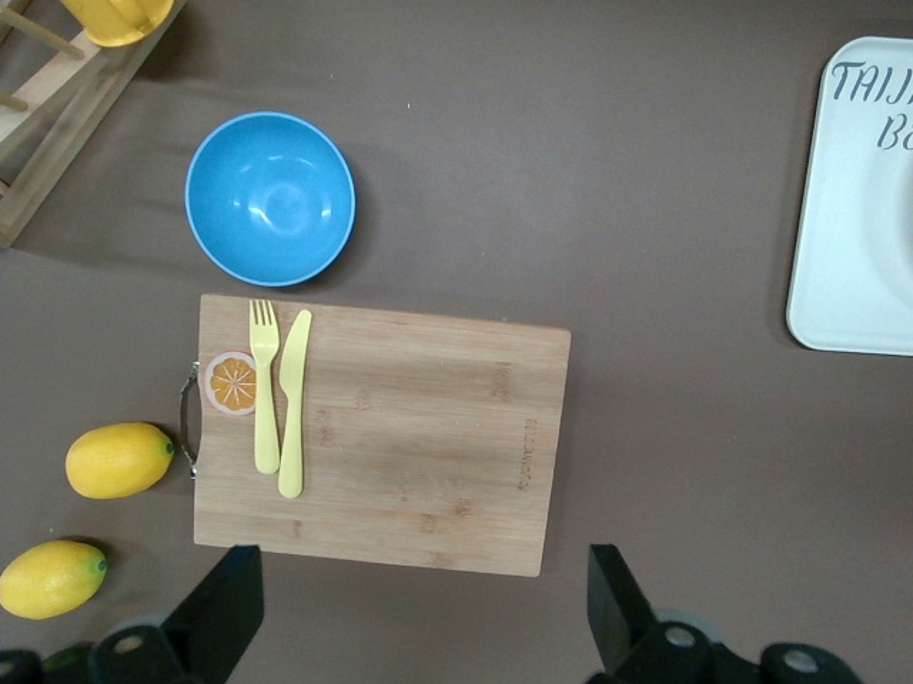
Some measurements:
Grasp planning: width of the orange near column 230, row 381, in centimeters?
4.5
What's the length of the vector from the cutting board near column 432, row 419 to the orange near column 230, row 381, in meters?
0.183
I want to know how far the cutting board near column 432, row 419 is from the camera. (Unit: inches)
19.6
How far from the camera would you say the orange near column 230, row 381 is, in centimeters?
48.7
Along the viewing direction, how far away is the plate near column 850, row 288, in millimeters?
498
